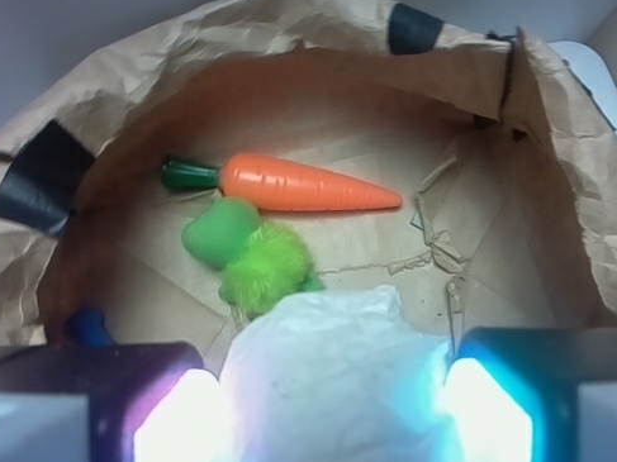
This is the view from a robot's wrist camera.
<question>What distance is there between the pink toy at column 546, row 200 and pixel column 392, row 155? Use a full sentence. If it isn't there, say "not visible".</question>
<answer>not visible</answer>
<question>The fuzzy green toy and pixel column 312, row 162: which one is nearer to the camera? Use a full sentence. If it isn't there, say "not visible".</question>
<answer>Between pixel column 312, row 162 and the fuzzy green toy, the nearer to the camera turns out to be the fuzzy green toy.</answer>
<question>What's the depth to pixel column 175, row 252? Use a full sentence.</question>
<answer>The depth of pixel column 175, row 252 is 25.4 cm.</answer>
